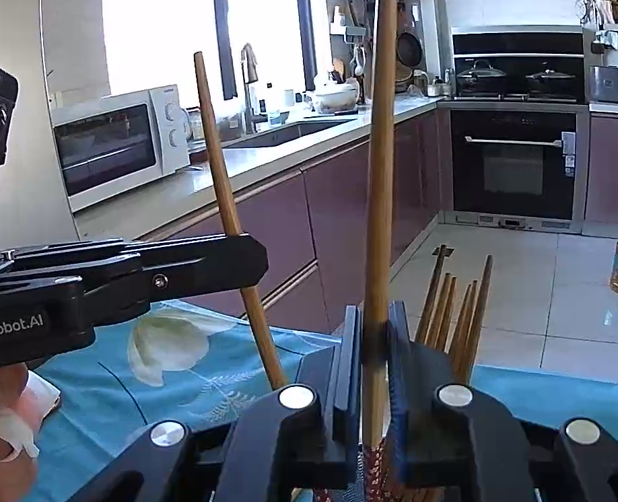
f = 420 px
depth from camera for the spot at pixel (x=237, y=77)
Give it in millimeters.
Around 1874 mm.

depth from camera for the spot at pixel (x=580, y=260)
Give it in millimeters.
Around 1836 mm.

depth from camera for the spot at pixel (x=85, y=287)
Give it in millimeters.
Around 107 mm.

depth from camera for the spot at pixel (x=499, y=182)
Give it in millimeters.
Around 2238 mm.

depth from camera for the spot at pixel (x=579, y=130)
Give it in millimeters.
Around 1820 mm.

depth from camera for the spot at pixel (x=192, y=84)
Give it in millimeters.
Around 1681 mm.

